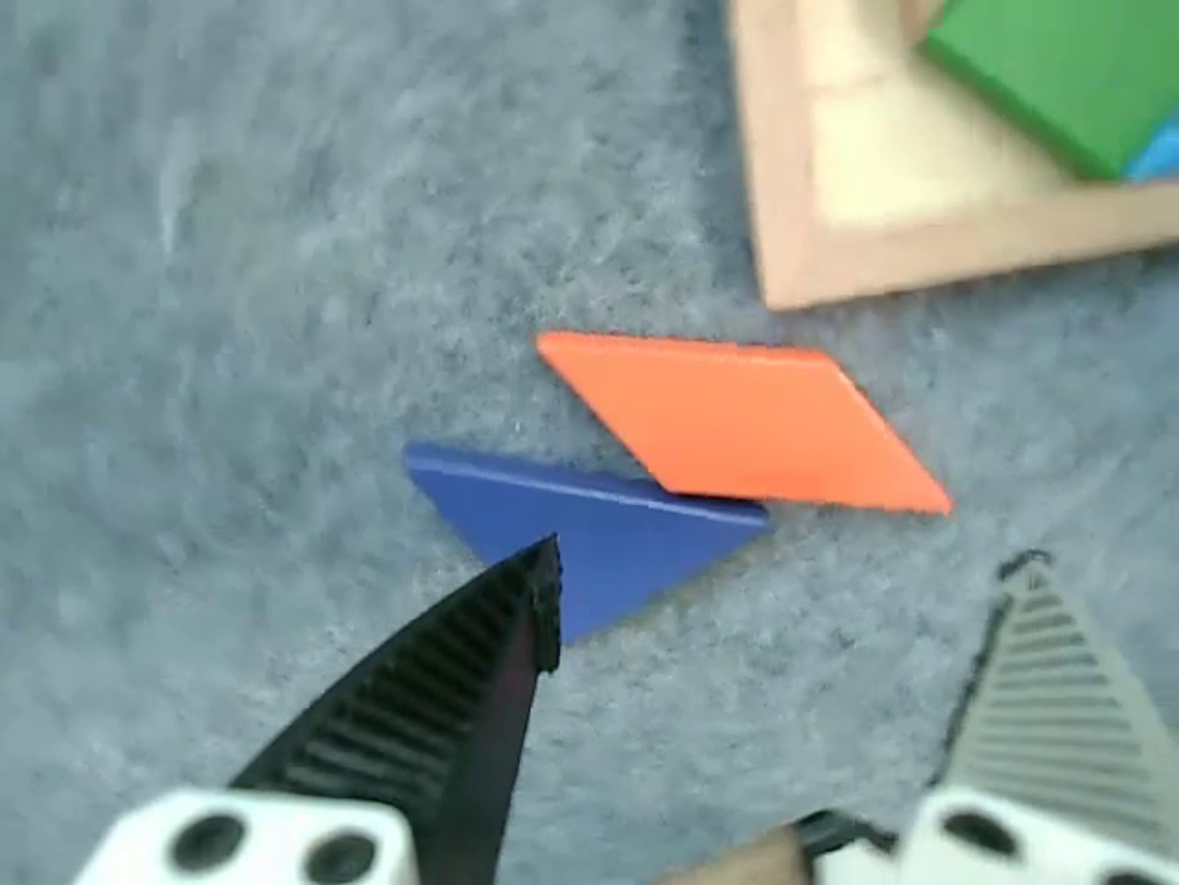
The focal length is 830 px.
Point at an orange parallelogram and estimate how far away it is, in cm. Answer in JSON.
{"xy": [723, 419], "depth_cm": 13.8}
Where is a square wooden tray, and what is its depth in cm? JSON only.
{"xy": [890, 185], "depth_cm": 13.1}
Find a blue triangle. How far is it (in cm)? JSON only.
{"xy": [632, 539], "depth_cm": 14.7}
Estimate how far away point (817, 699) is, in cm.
16.8
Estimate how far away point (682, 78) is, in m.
0.130
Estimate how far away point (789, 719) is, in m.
0.170
